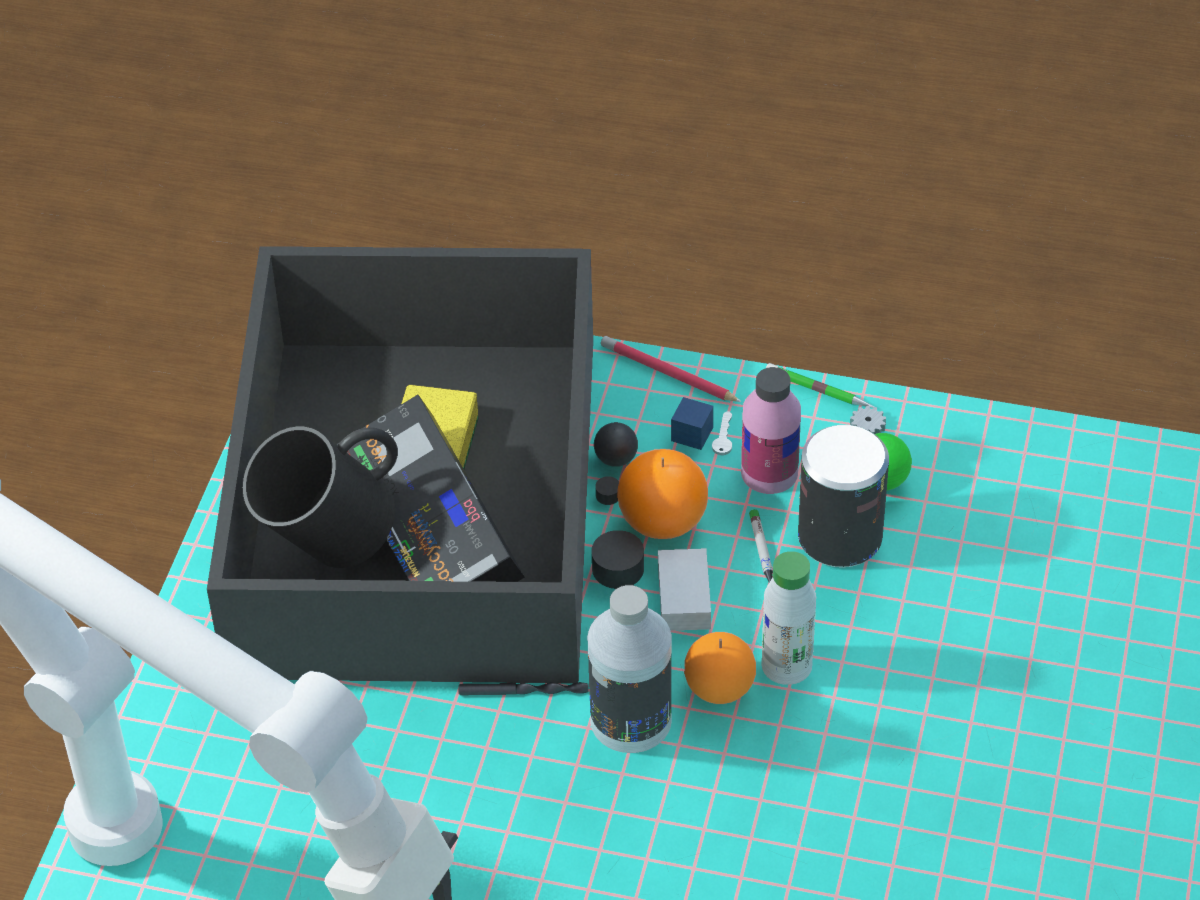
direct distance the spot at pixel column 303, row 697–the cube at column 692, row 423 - 68 cm.
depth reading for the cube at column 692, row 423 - 259 cm.
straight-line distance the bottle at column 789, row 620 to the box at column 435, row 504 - 33 cm.
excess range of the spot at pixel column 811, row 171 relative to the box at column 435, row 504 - 135 cm.
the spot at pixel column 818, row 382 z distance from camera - 265 cm.
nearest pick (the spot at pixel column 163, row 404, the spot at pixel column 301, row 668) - The spot at pixel column 301, row 668.
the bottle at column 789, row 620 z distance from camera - 237 cm.
